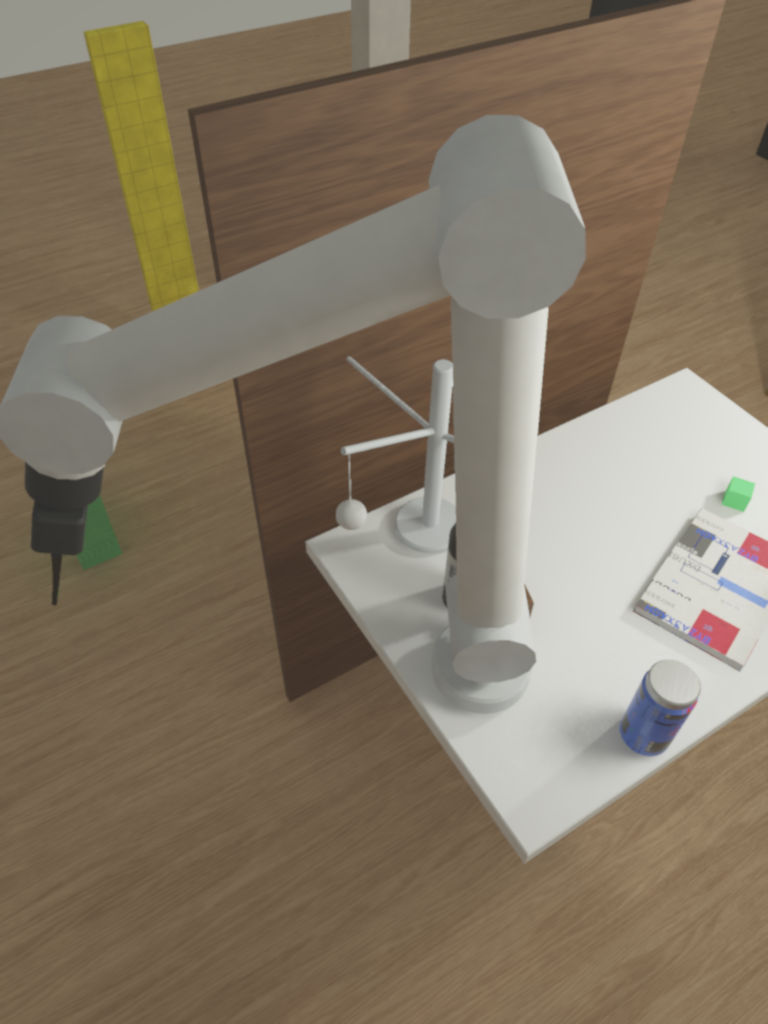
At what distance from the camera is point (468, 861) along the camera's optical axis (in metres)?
1.63

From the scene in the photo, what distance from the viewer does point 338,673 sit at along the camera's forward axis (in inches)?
74.47

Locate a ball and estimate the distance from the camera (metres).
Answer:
(351,514), 1.010 metres

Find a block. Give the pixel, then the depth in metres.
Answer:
(738, 494), 1.224 metres

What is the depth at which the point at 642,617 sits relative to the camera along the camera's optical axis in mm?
1114

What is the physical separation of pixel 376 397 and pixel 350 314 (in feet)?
2.35

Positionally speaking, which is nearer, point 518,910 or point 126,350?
point 126,350

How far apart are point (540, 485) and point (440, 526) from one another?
0.634ft

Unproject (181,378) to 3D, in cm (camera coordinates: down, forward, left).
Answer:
(-11.0, 65.8, 16.7)

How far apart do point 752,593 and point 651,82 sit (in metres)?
0.76

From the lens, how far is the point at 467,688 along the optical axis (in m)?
1.00

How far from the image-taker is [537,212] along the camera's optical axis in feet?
1.68

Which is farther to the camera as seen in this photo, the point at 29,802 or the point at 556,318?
the point at 29,802

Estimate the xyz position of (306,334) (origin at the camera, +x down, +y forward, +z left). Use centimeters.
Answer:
(-13.7, 61.7, 6.0)

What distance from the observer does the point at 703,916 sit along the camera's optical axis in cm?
156.6

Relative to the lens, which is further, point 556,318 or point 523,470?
point 556,318

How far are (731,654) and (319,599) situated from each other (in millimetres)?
824

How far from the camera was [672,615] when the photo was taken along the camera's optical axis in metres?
1.10

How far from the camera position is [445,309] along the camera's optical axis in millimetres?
1263
